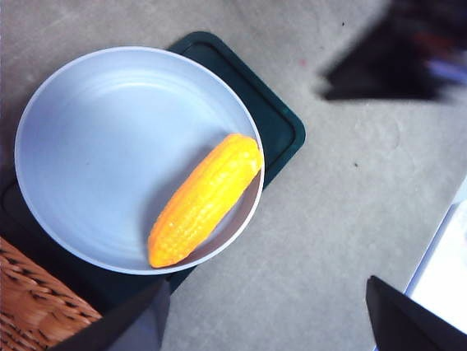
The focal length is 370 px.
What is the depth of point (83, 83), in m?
0.325
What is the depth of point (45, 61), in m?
0.339
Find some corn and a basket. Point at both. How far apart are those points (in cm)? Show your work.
Corn: pixel (212, 189), depth ≈ 30.4 cm
Basket: pixel (41, 312), depth ≈ 25.5 cm
Offset in the image plane ≈ 13.8 cm
Depth offset = 30.4 − 25.5 = 4.9 cm
Straight-line distance = √(offset in the image plane² + depth offset²) = √(13.8² + 4.9²) = 14.6 cm
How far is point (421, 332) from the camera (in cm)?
8.6
